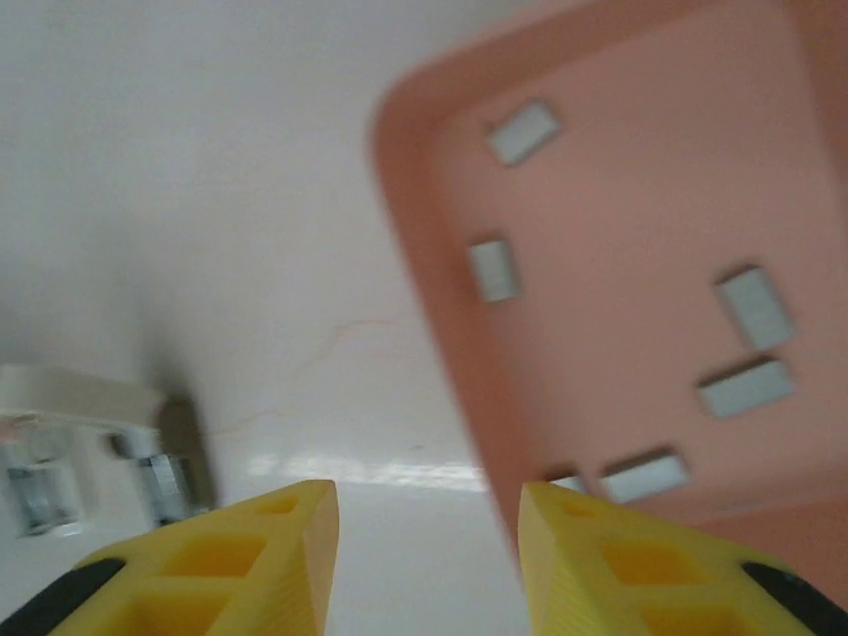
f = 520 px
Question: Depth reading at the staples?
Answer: 16.7 centimeters.

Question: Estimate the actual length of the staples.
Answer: It's about 2.6 centimeters long.

